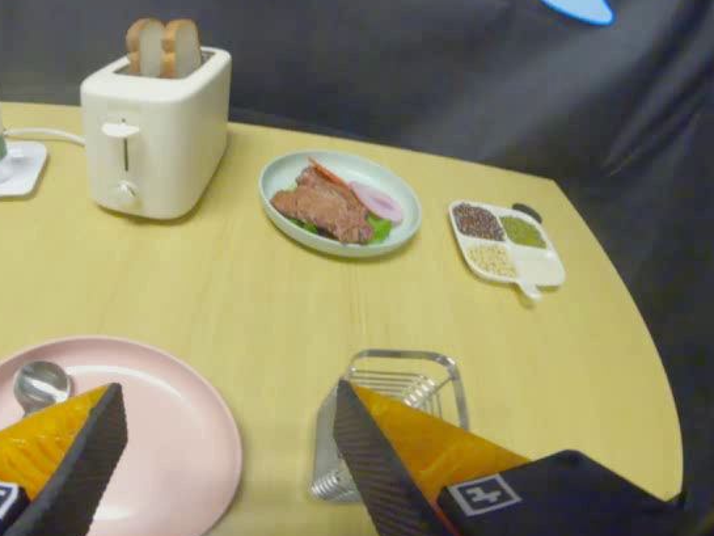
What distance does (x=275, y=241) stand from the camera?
0.465 m

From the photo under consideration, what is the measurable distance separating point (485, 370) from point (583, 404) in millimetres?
137

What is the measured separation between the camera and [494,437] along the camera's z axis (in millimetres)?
347

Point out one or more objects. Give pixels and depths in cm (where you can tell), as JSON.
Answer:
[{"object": "shiny spoon bowl", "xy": [41, 383], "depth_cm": 24.6}, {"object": "pink plate", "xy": [168, 444], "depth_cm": 26.1}, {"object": "white toaster", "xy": [155, 130], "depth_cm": 35.2}, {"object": "wire cutlery holder", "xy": [401, 379]}]

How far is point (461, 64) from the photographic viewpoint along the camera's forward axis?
2.182 ft

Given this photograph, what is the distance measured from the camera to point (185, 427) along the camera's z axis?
0.274m

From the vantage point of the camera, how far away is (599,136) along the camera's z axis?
0.754 m

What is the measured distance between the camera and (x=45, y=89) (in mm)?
636

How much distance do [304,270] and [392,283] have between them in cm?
9.6

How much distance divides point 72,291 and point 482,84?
73.4cm

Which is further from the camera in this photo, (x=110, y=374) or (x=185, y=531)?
(x=110, y=374)

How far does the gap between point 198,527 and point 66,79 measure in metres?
0.887

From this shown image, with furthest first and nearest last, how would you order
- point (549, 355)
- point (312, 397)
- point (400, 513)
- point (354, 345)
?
1. point (549, 355)
2. point (354, 345)
3. point (312, 397)
4. point (400, 513)

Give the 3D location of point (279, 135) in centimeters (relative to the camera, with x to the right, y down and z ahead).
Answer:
(-12.0, -24.8, 66.4)

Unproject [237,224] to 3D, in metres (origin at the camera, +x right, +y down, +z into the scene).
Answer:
(-0.134, -0.056, 0.470)

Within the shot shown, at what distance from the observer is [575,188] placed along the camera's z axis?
0.849m

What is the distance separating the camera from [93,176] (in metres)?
0.391

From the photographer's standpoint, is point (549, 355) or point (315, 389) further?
point (549, 355)
